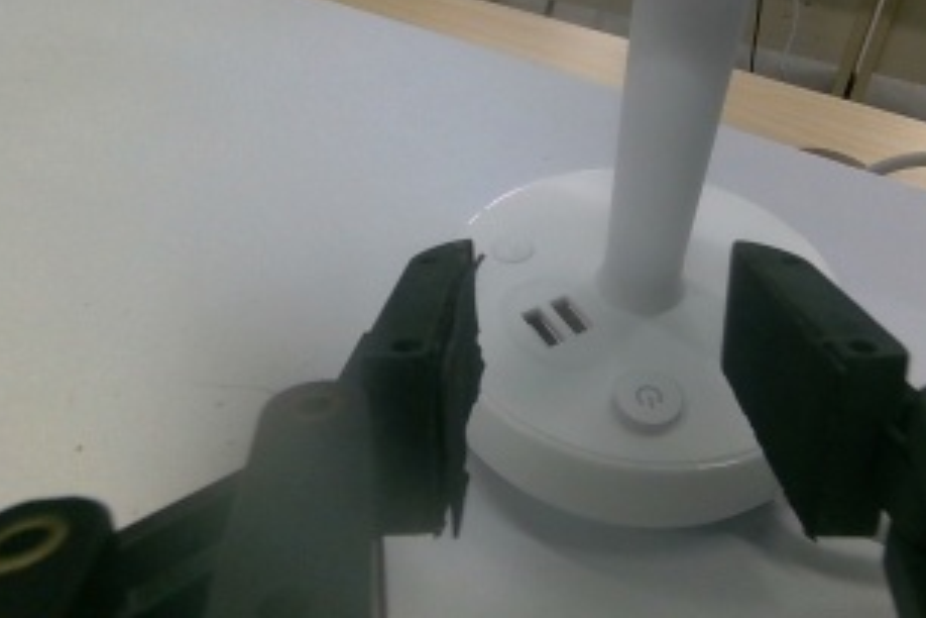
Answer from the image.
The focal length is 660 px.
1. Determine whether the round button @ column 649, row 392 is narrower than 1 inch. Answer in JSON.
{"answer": true}
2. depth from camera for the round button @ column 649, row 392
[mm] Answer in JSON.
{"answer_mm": 150}
